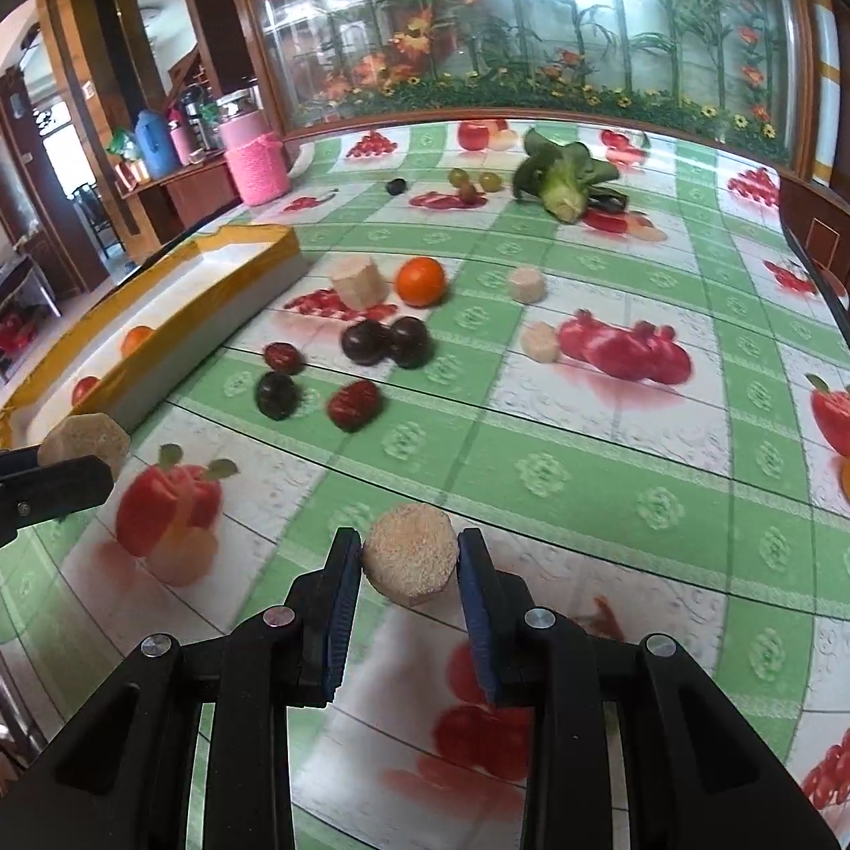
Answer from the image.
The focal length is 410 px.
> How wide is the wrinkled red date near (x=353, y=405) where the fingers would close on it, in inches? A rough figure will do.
1 in.
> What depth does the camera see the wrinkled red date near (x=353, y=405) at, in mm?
204 mm.
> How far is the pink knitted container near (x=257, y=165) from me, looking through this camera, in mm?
462 mm.
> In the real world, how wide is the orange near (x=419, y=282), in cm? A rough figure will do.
3 cm.
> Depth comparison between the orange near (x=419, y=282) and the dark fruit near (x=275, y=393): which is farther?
The orange.
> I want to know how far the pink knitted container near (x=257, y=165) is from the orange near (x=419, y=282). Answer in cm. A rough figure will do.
42 cm.
